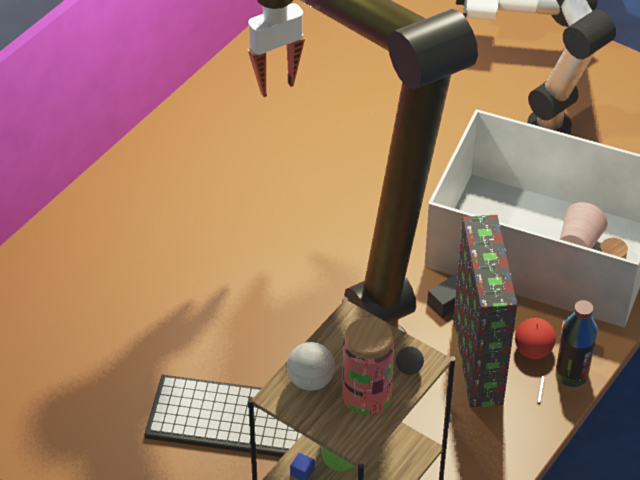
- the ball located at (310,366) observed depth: 7.5 feet
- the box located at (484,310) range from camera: 8.7 feet
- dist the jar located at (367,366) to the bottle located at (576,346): 2.3 feet
